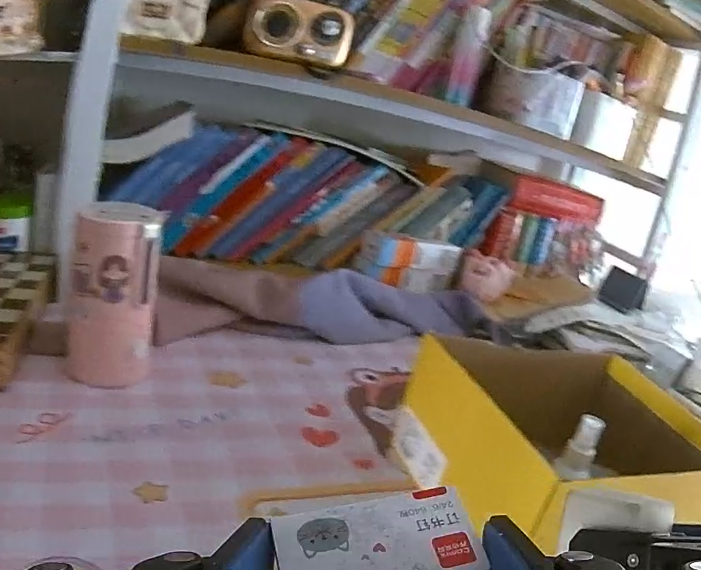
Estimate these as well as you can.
### Roughly how far is the spot at (688, 233) from the spot at (28, 292) in the actual scene?
1.547 m

### checking depth order, the spot at (196, 137) or the spot at (688, 233) nearer the camera?
The spot at (196, 137)

### Does the spot at (28, 292) fall at a range of less than 0.2 m from the camera?
No

### Given the spot at (257, 539) and the spot at (106, 310), return the one closer to the camera.
The spot at (257, 539)

### Checking: how far is the spot at (333, 253) from my camera right now?
0.899 m

### dist the spot at (196, 137) to the spot at (106, 310)?
0.350 m

### Camera distance of the spot at (688, 81)?
0.971 m

